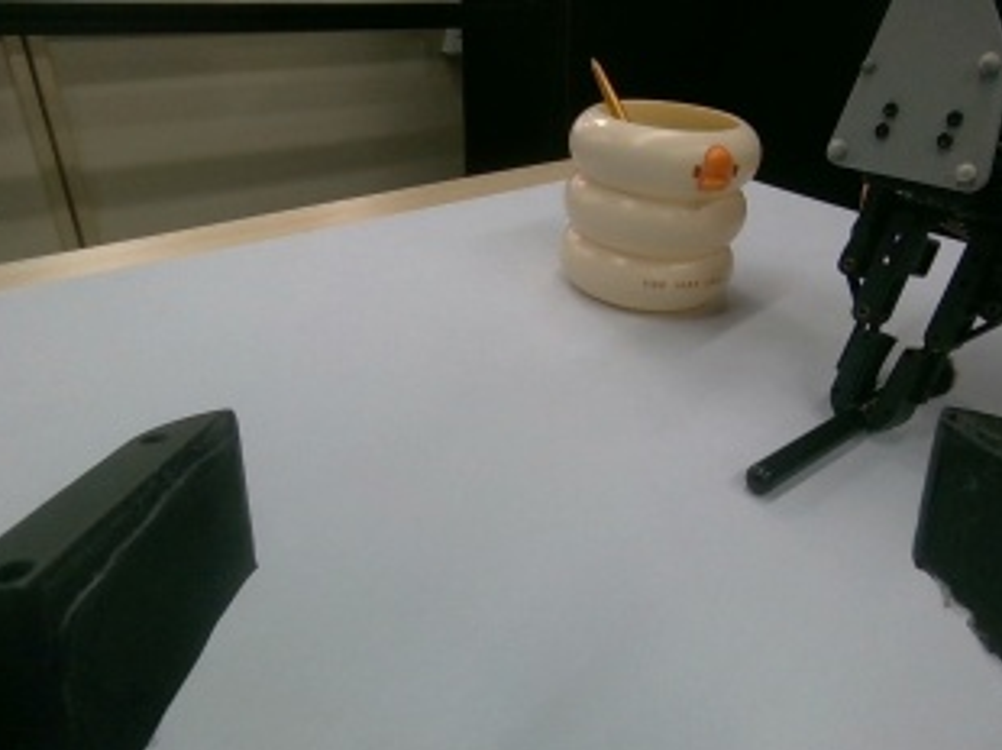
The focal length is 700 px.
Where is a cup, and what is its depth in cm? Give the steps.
Location: (664, 163)
Opposite edges: (568, 197), (745, 213)
Span in the image = √((745 − 568)² + (213 − 197)²) = 178 px
Actual span ≈ 9.5 cm
Depth = focal length × actual span ÷ span in the image = 700 × 9.5 ÷ 178 = 37.4 cm
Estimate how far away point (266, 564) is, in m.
0.221
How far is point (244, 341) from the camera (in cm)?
33.9
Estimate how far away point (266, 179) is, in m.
1.570
